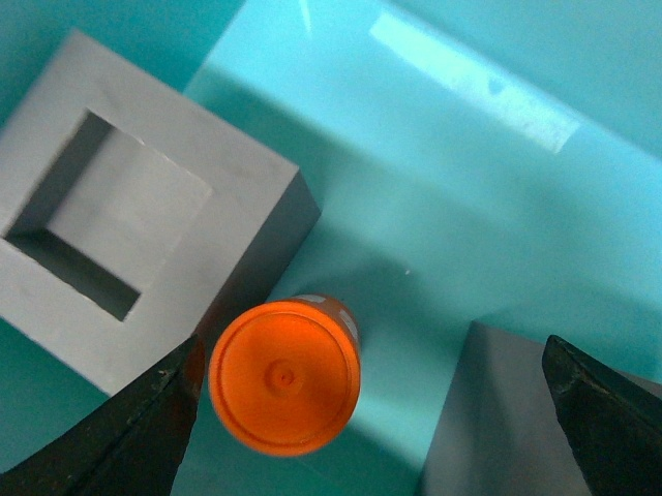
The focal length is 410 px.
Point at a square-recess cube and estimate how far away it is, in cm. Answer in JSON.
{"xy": [152, 222], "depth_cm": 13.6}
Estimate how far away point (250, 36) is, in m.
0.209
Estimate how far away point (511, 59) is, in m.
0.193
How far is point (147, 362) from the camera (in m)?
0.120
